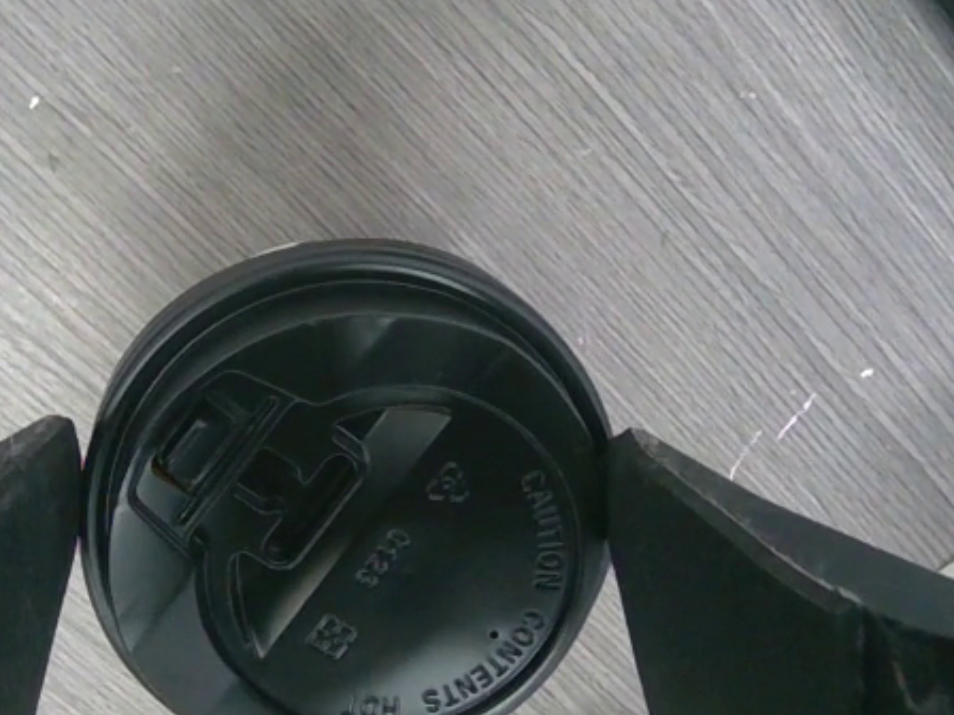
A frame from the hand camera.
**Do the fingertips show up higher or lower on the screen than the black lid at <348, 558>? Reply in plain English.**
The fingertips are higher in the picture.

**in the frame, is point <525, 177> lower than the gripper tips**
No.

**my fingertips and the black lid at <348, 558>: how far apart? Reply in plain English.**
The gap from the gripper tips to the black lid at <348, 558> is around 1.9 cm.

